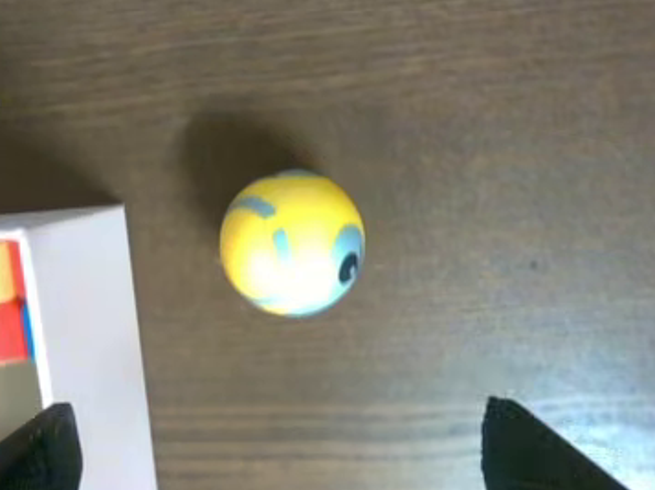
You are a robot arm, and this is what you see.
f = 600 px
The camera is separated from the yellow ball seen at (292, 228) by 21.9 centimeters.
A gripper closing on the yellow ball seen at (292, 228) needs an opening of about 5.5 centimeters.
